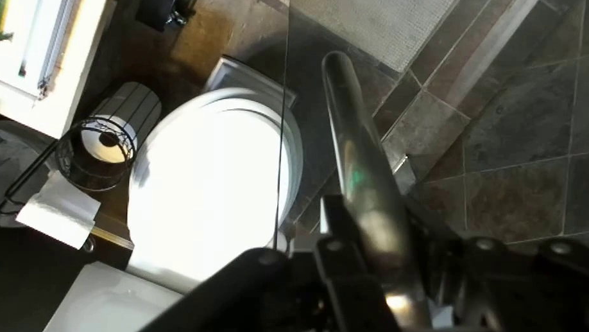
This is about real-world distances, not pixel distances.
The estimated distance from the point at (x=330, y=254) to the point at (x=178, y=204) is 980 millimeters.
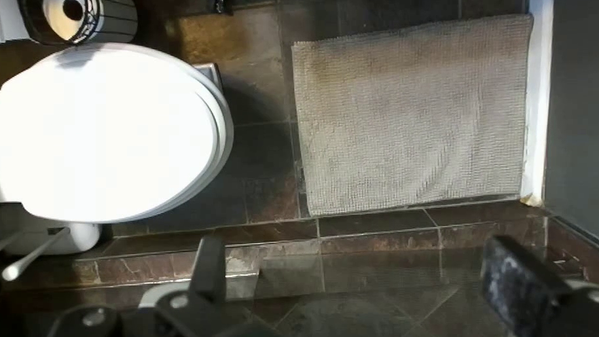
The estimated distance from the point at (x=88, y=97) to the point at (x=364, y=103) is 693 millimeters.
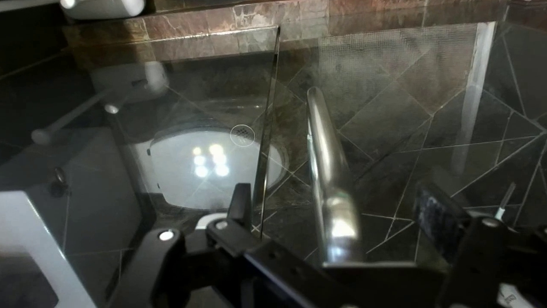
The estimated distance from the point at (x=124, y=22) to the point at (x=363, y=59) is 838 millimeters.
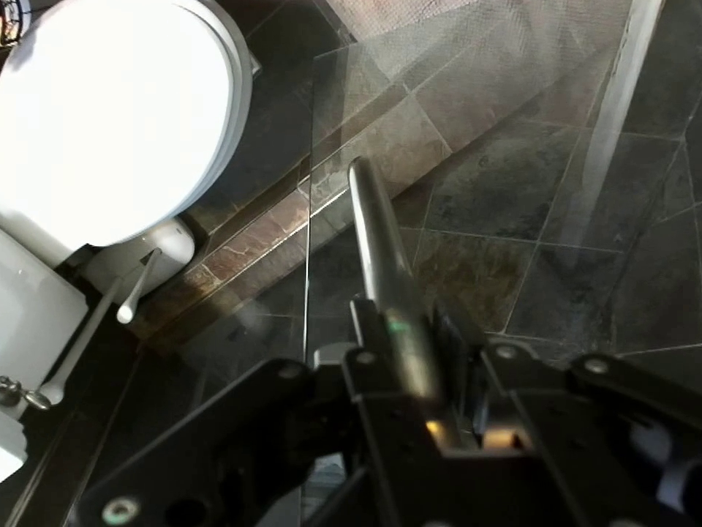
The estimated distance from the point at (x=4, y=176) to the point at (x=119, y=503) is 1010 millimeters.
